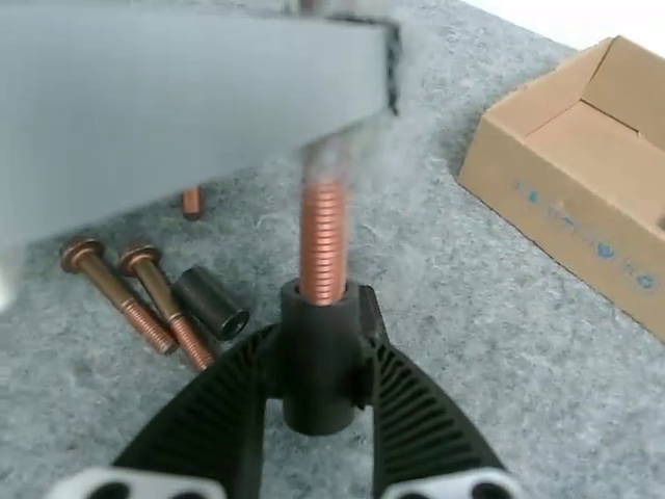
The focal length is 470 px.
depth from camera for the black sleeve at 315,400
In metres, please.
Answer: About 0.114 metres.
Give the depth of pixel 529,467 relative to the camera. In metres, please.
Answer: About 0.191 metres.
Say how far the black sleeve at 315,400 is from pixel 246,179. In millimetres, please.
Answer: About 186 millimetres.
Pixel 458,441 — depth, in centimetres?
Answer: About 8.6 centimetres.
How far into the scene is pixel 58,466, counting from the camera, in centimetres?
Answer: About 17.8 centimetres.
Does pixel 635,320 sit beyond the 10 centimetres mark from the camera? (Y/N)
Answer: Y.
